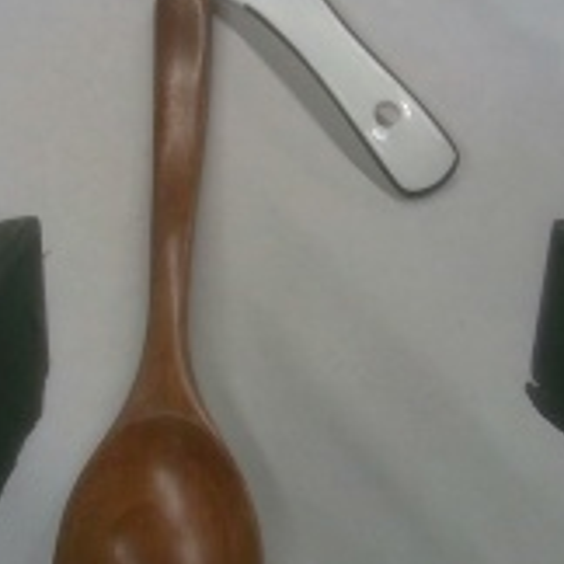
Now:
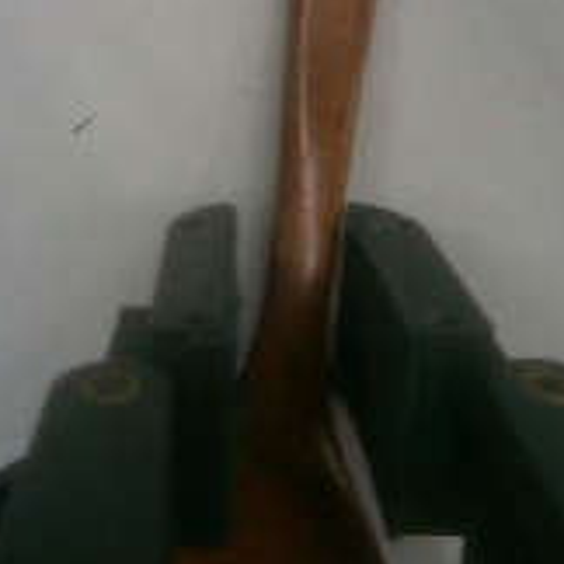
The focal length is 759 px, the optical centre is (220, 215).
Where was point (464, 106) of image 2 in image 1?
[271, 203]
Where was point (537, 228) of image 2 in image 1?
[328, 265]
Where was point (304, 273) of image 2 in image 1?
[182, 309]
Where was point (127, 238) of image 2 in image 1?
[75, 315]
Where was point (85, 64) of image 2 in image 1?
[41, 218]
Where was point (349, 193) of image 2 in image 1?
[210, 265]
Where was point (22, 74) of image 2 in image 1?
hidden
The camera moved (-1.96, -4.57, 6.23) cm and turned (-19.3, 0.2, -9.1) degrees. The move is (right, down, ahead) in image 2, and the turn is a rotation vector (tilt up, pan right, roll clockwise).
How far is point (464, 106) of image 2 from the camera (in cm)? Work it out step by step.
Match in image 1: (271, 203)
Lens distortion: small
Without the rotation = (271, 203) rotated by (19.3, -0.2, 9.1) degrees = (294, -54)
Disparity in x = 294 − 464 = -170 px
Pixels from centre = 294 − 220 = 74 px
Depth = (focal length × move right − pixels from centre × move ahead) / disparity = (759 × (-1.96) − 74 × 6.23) / (-170) = (-1487.64 − 461.02) / (-170) = -1948.66 / (-170) = 11.5 cm
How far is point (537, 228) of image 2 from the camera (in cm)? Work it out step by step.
Match in image 1: (328, 265)
Lens distortion: small
Without the rotation = (328, 265) rotated by (19.3, -0.2, 9.1) degrees = (340, 22)
Disparity in y = 22 − 228 = -206 px
Pixels from centre = 22 − 215 = -193 px
Depth = (focal length × move down − pixels from centre × move ahead) / disparity = (759 × (-4.57) − (-193) × 6.23) / (-206) = (-3468.63 − (-1202.39)) / (-206) = -2266.24 / (-206) = 11.0 cm
